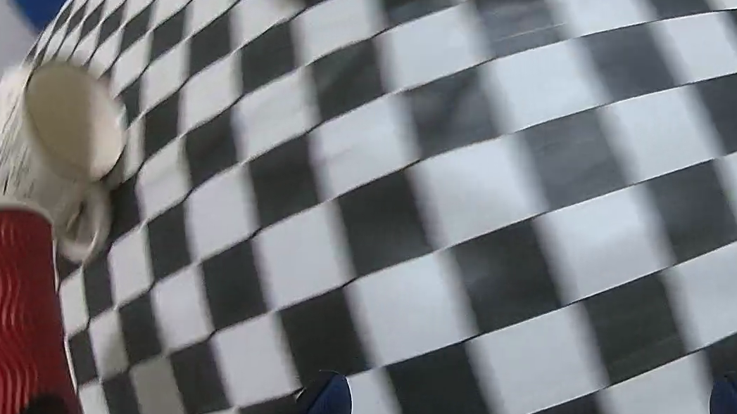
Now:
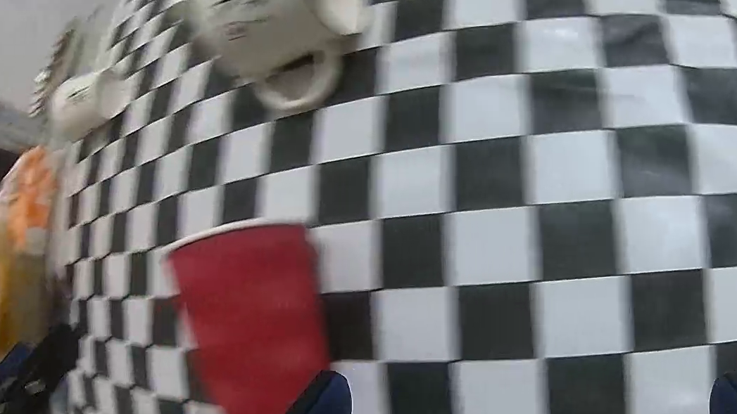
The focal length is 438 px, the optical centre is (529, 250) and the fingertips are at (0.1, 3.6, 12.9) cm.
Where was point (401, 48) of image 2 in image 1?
[149, 169]
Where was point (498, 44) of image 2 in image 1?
[225, 134]
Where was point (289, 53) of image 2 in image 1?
[64, 208]
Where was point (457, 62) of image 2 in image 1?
[191, 169]
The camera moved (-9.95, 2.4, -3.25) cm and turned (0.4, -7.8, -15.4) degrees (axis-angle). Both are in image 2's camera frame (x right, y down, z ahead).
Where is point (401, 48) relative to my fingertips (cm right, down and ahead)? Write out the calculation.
Same point in image 1: (149, 169)
Lens distortion: too large to triangulate
Depth: about 24.5 cm
Right of the camera: about -8.0 cm
Down from the camera: about -12.6 cm
Offset = (right, down, depth) - fingertips = (-8.0, -12.6, 24.5) - (0.1, 3.6, 12.9) = (-8.1, -16.2, 11.6) cm
Would the fingertips close on that exact spot? no
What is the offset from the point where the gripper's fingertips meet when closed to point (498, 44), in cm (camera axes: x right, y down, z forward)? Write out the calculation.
Same point in image 1: (225, 134)
Lens distortion: too large to triangulate
Depth: about 23.9 cm
Right of the camera: about -1.8 cm
Down from the camera: about -12.2 cm
Offset = (right, down, depth) - fingertips = (-1.8, -12.2, 23.9) - (0.1, 3.6, 12.9) = (-1.9, -15.8, 11.0) cm
Would the fingertips close on that exact spot? no
